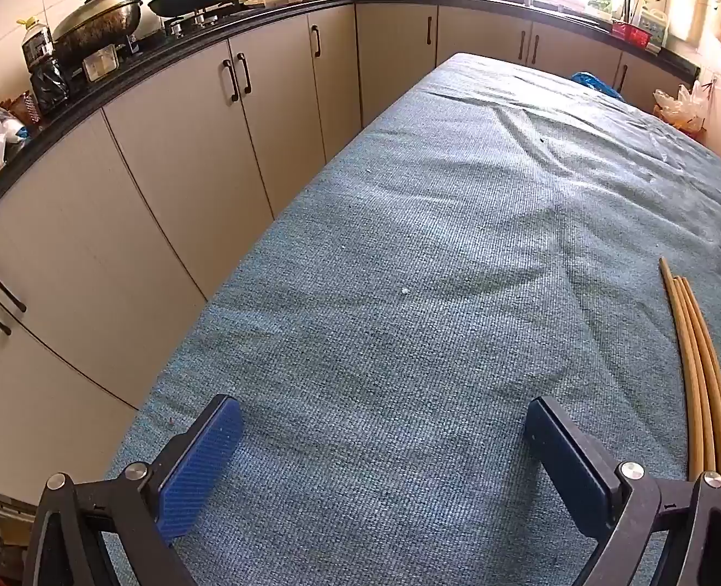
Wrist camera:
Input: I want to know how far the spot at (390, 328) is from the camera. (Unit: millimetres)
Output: 129 mm
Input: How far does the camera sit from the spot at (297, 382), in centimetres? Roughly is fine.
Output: 12 cm
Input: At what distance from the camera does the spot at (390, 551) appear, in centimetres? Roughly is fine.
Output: 8 cm
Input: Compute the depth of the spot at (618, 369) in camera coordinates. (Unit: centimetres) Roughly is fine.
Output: 11 cm
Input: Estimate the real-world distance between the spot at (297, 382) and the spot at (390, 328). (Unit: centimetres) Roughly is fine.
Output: 4 cm
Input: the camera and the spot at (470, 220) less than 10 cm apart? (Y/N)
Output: N
